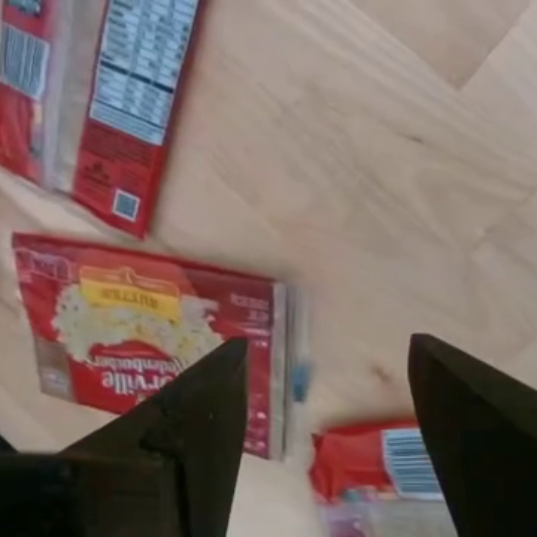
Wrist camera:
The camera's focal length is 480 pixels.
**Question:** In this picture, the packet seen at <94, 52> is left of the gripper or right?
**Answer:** left

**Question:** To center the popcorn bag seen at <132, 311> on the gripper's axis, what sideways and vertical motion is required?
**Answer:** 9.0 cm left, 5.4 cm down

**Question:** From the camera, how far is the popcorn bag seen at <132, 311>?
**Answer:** 25.7 cm

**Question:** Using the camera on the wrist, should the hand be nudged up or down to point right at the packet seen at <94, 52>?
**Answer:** up

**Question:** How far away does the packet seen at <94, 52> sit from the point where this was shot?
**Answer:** 22.5 cm

